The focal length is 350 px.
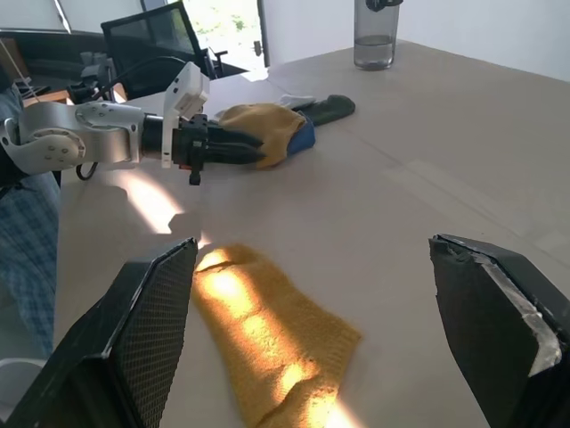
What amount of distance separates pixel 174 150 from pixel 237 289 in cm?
18.1

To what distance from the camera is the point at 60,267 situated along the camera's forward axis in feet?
1.118

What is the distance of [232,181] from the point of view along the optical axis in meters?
0.428

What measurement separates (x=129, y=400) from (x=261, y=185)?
36.1 cm

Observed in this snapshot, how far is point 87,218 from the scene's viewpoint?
40.0 centimetres

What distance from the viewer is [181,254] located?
90mm

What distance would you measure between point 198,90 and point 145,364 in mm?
326

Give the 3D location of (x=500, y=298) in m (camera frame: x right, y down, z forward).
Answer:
(0.043, 0.016, 0.067)

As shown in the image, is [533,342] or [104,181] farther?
[104,181]

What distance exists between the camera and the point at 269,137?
0.434 meters

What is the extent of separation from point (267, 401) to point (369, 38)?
67.1cm

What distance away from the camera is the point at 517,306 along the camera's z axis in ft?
0.208

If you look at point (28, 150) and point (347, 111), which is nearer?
point (28, 150)

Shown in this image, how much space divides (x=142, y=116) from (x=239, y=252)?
19.5cm

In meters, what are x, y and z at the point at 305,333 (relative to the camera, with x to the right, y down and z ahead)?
(0.020, 0.086, 0.256)

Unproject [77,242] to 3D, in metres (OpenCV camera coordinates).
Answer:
(-0.213, 0.029, 0.369)

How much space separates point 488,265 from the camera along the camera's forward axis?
0.240 ft

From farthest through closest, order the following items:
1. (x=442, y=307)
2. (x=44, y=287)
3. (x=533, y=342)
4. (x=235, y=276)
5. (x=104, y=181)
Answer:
(x=44, y=287), (x=104, y=181), (x=235, y=276), (x=442, y=307), (x=533, y=342)

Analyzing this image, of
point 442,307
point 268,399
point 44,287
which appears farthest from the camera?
point 44,287

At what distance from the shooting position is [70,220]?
401mm

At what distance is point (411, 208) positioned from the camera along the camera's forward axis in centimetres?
35.5

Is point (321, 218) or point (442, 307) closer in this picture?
point (442, 307)

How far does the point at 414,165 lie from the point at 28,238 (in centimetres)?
78.4
